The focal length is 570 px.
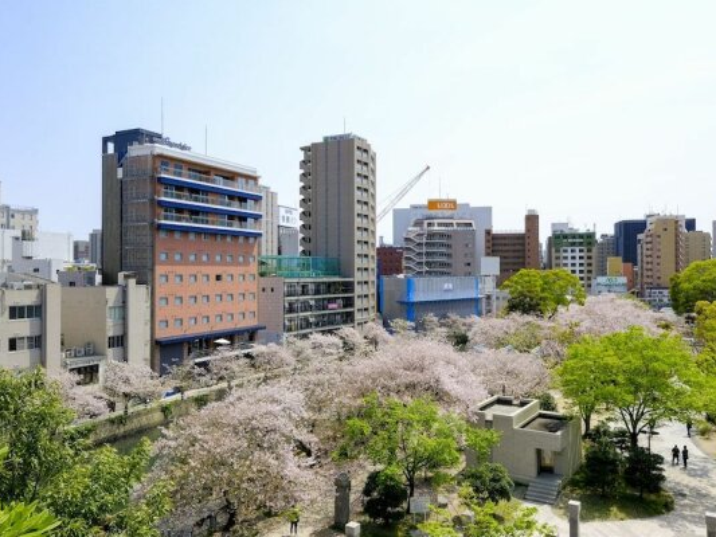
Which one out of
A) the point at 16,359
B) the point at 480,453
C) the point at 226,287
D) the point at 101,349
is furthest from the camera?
the point at 226,287

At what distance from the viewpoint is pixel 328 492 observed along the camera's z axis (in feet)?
81.9

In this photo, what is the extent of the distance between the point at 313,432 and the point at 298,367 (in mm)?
23129

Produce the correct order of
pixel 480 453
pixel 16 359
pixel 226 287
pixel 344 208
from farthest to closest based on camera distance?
pixel 344 208, pixel 226 287, pixel 16 359, pixel 480 453

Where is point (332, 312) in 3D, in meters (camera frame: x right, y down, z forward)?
(-3.12, 5.34, 69.79)

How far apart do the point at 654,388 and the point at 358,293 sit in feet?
166

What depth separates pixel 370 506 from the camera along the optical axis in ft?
73.7

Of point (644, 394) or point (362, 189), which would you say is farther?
point (362, 189)

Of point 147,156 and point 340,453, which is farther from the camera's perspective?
point 147,156

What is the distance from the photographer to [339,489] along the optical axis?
74.4 feet

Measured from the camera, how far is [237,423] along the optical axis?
2150 cm

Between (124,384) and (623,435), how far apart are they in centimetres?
3376

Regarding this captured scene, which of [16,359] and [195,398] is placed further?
[195,398]

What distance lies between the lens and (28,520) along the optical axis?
4877mm

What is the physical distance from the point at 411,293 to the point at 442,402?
50002mm

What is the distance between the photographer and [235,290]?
5970 centimetres

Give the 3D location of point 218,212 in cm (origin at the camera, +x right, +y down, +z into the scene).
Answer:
(-1396, -557, 5715)

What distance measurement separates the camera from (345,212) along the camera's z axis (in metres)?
74.1

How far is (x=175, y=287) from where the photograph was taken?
173ft

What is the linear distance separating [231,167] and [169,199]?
945 centimetres

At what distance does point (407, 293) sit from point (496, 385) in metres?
42.9

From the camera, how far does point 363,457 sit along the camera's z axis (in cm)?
2519

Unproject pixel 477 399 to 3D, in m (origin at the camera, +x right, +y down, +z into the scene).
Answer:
(6.55, 7.18, 31.20)
